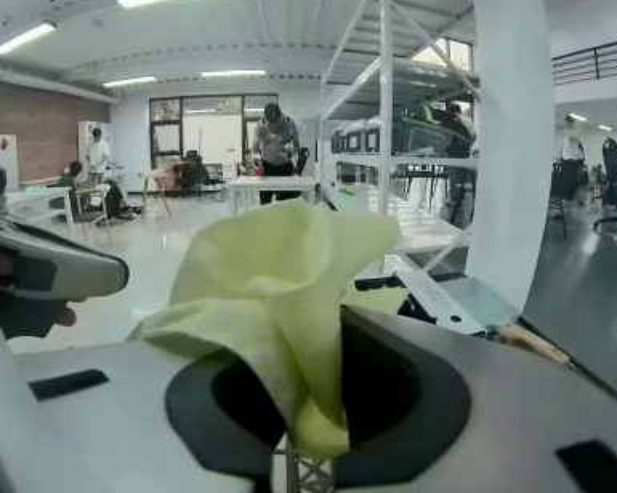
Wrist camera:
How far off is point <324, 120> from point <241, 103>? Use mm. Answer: 2902 millimetres
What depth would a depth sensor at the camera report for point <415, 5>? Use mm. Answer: 783 millimetres
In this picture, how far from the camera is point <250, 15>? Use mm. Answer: 2216 millimetres
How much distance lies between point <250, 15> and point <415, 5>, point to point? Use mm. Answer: 2646 millimetres
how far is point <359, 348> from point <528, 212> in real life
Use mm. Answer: 1116 millimetres
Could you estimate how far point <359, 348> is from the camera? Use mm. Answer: 97 millimetres
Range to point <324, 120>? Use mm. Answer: 2343 millimetres
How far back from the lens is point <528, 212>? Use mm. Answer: 767 millimetres
